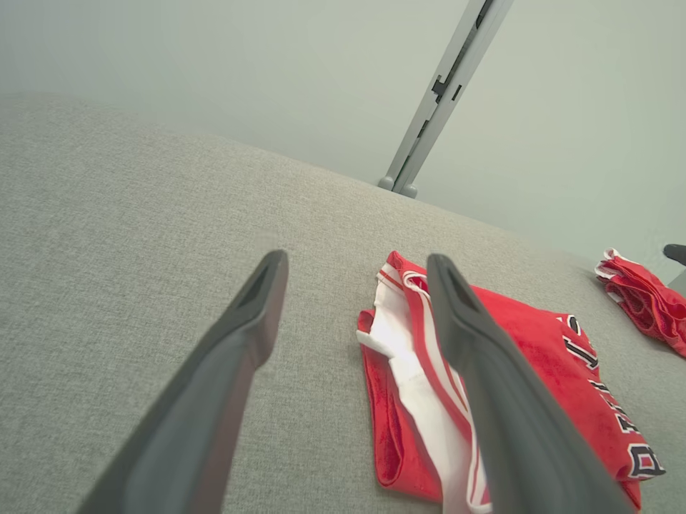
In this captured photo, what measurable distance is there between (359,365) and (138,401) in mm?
138

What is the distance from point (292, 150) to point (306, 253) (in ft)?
1.903

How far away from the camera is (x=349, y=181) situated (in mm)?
491

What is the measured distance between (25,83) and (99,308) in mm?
836

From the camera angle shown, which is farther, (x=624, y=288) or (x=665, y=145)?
(x=665, y=145)

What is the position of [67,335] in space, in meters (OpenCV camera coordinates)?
(-0.158, 0.045, 0.197)

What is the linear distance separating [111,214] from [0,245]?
71 mm

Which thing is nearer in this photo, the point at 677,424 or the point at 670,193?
the point at 677,424

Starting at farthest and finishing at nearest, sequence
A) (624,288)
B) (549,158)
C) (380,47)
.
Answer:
(549,158)
(380,47)
(624,288)

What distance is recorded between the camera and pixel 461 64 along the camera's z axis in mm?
735

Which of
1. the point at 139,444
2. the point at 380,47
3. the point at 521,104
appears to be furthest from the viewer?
the point at 521,104

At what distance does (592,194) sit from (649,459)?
90.7cm

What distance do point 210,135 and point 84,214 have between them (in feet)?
0.749

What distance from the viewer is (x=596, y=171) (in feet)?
2.948

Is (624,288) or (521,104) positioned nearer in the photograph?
(624,288)

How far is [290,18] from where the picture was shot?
2.181 ft

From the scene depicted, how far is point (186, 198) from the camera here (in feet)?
1.038

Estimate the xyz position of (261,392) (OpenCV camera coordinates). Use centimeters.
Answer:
(-5.0, 8.3, 21.4)

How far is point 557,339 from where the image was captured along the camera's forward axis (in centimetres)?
28.0

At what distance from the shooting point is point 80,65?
2.281ft

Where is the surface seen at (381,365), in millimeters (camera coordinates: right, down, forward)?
(28, 77, 250)

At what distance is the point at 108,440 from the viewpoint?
17.3 cm

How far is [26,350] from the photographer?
185 mm
